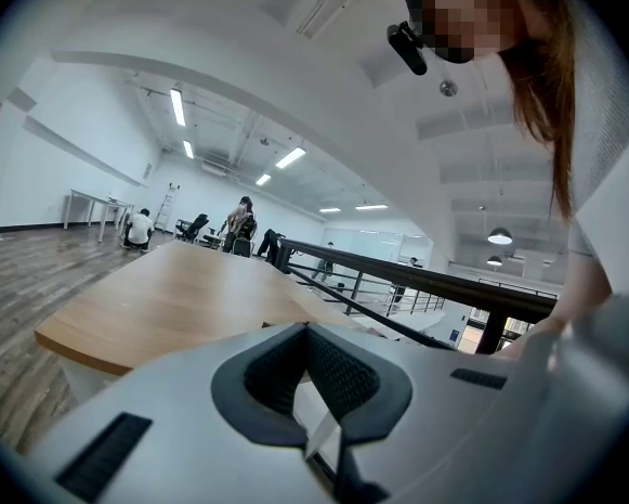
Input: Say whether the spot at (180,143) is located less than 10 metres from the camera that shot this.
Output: Yes
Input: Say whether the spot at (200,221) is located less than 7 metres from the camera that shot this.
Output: Yes
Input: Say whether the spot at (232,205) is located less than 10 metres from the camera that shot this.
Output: Yes
